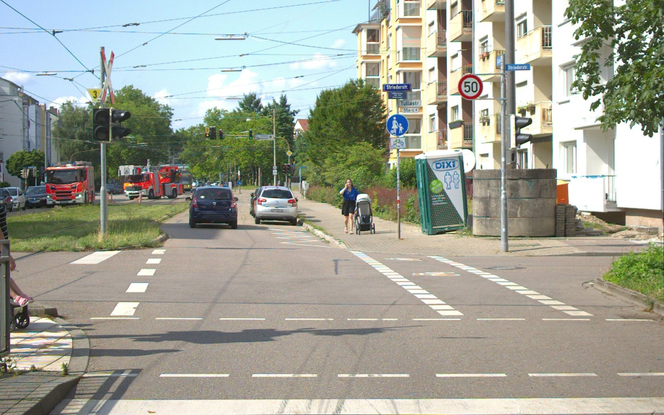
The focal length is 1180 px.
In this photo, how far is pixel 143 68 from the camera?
27286mm

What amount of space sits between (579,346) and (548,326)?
1676 mm

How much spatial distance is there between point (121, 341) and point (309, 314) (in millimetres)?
3002

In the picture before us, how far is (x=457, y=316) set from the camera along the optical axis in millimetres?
13383

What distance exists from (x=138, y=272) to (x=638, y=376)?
39.0 ft

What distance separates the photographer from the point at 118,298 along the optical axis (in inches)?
600

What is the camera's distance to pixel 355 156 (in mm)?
76027

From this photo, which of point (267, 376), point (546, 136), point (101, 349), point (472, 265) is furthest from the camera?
point (546, 136)

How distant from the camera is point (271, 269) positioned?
20.9 m

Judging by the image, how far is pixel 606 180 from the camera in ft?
121

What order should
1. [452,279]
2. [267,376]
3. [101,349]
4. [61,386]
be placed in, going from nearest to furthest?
1. [61,386]
2. [267,376]
3. [101,349]
4. [452,279]

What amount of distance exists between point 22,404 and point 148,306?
685 cm

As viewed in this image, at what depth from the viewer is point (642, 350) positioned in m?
10.5

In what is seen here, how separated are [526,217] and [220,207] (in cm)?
1478

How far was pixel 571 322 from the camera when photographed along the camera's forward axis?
12831 millimetres

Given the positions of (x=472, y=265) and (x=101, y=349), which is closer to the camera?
(x=101, y=349)

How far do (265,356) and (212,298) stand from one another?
17.1 ft

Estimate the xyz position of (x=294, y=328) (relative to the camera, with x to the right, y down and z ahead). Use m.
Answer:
(-0.37, 1.28, 12.23)

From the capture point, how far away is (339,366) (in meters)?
9.57

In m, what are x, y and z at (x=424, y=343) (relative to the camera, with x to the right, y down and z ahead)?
(0.88, 1.29, 10.94)

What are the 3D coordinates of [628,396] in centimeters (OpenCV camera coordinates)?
(206, 132, 817)

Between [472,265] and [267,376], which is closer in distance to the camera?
[267,376]
